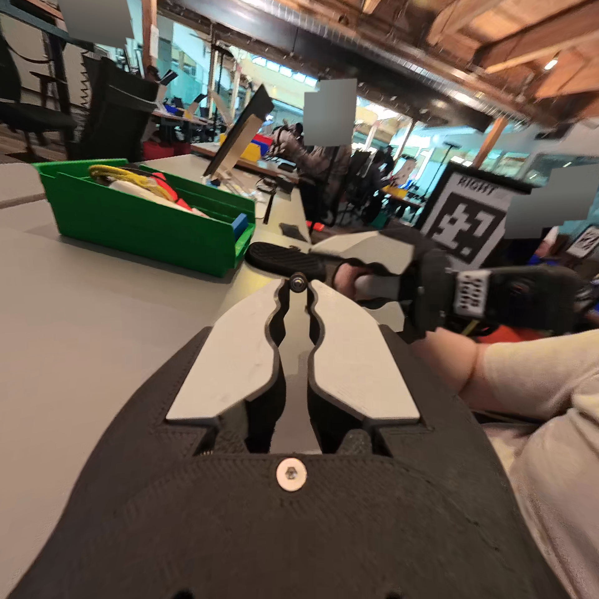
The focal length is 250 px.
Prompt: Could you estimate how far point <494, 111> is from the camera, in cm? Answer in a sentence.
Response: The range from the camera to point <494, 111> is 499.6 cm.

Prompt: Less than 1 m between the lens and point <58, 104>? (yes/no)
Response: No.

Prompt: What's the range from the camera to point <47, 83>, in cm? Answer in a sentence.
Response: The distance from the camera to point <47, 83> is 210.2 cm.

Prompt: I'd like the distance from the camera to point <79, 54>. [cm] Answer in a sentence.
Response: Point <79, 54> has a depth from the camera of 356.3 cm.

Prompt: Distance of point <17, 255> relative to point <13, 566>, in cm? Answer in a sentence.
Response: The actual distance between point <13, 566> and point <17, 255> is close to 35.9 cm.

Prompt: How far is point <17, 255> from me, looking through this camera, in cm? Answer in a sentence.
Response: The camera is separated from point <17, 255> by 33.3 cm.

